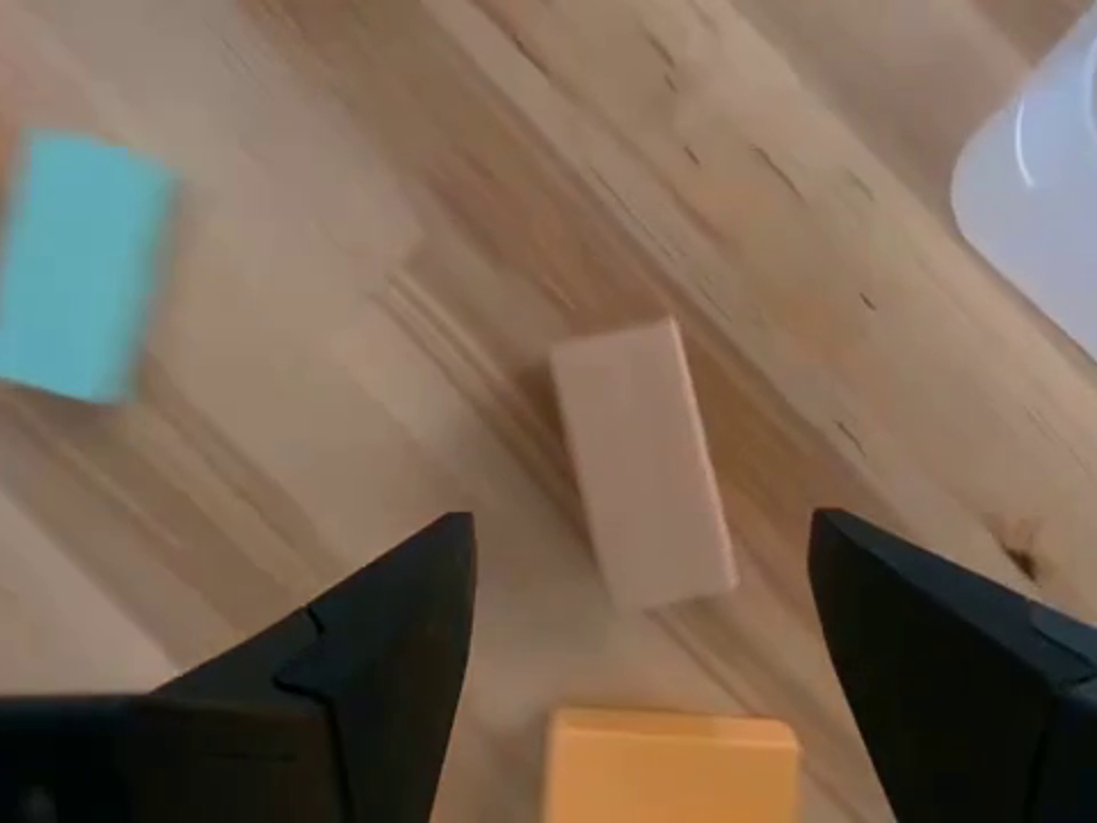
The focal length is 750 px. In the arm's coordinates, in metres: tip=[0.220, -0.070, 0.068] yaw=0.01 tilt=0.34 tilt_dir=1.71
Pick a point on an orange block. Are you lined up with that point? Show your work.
Orange block: pixel (675, 769)
Going straight down, the gripper lands at: (639, 487)
Offset right in the picture ~ 0.009 m
Offset up in the picture ~ -0.072 m
Picture right, in the arm's axes = (cos(yaw), sin(yaw)) = (cos(0.01), sin(0.01)) = (1.000, 0.010)
Picture up, in the arm's axes = (-sin(yaw), cos(yaw)) = (-0.010, 1.000)
Move = offset right * picture right + offset up * picture up = 0.009 * (1.000, 0.010) + (-0.072) * (-0.010, 1.000) = (0.010, -0.072) m
Goal = tip + move = (0.220, -0.070) + (0.010, -0.072) = (0.230, -0.142) m
Length of the move = sqrt(0.010**2 + (-0.072)**2) = 0.073 m
Lined up (within 0.02 m)? 0.073 >= 0.02, so no
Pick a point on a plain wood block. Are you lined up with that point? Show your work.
Plain wood block: pixel (641, 465)
Going straight down, the gripper lands at: (639, 487)
Offset right in the picture ~ 0.000 m
Offset up in the picture ~ 0.005 m
Picture right, in the arm's axes = (cos(yaw), sin(yaw)) = (cos(0.01), sin(0.01)) = (1.000, 0.010)
Picture up, in the arm's axes = (-sin(yaw), cos(yaw)) = (-0.010, 1.000)
Move = offset right * picture right + offset up * picture up = 0.000 * (1.000, 0.010) + 0.005 * (-0.010, 1.000) = (0.000, 0.005) m
Goal = tip + move = (0.220, -0.070) + (0.000, 0.005) = (0.220, -0.065) m
Length of the move = sqrt(0.000**2 + 0.005**2) = 0.005 m
Lined up (within 0.02 m)? 0.005 < 0.02, so yes
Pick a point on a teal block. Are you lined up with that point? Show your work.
Teal block: pixel (71, 266)
Going straight down, the gripper lands at: (639, 487)
Offset right in the picture ~ -0.138 m
Offset up in the picture ~ 0.052 m
Picture right, in the arm's axes = (cos(yaw), sin(yaw)) = (cos(0.01), sin(0.01)) = (1.000, 0.010)
Picture up, in the arm's axes = (-sin(yaw), cos(yaw)) = (-0.010, 1.000)
Move = offset right * picture right + offset up * picture up = -0.138 * (1.000, 0.010) + 0.052 * (-0.010, 1.000) = (-0.139, 0.051) m
Goal = tip + move = (0.220, -0.070) + (-0.139, 0.051) = (0.081, -0.019) m
Length of the move = sqrt((-0.139)**2 + 0.051**2) = 0.148 m
Lined up (within 0.02 m)? 0.148 >= 0.02, so no
